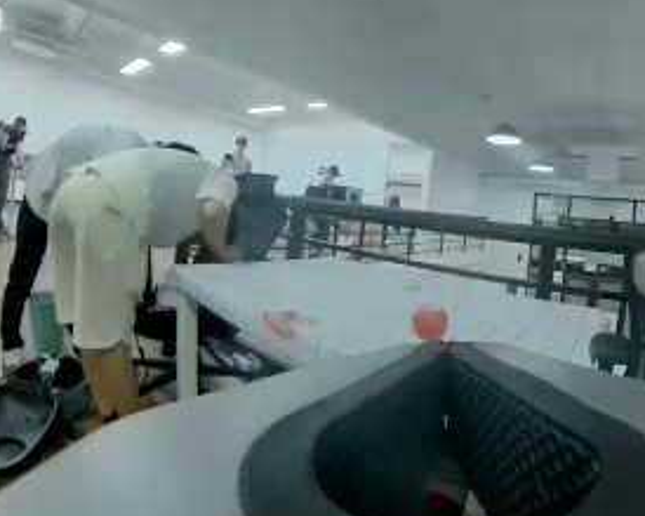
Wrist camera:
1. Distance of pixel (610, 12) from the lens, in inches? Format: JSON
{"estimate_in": 91.7}
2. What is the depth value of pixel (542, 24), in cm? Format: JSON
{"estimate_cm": 298.4}
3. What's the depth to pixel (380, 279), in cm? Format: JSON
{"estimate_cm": 141.0}
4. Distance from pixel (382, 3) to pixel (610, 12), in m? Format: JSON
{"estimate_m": 2.768}
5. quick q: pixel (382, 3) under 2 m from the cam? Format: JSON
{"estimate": false}
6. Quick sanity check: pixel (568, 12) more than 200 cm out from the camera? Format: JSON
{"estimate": true}
